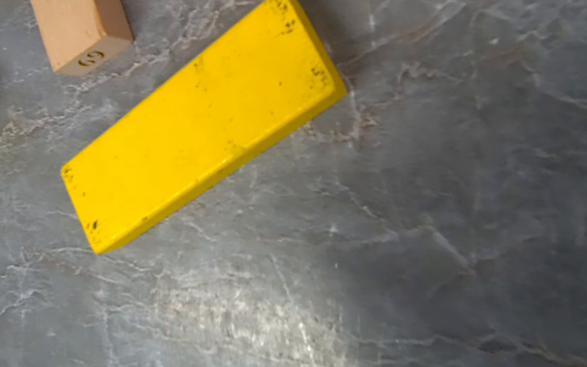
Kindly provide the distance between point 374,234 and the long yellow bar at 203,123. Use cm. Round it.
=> 5 centimeters.
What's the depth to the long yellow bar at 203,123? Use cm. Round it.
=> 13 centimeters.
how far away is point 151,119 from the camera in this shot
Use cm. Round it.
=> 14 centimeters.
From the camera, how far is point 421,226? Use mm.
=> 131 millimeters.
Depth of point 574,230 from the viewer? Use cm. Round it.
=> 12 centimeters.
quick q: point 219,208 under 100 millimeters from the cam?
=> No.
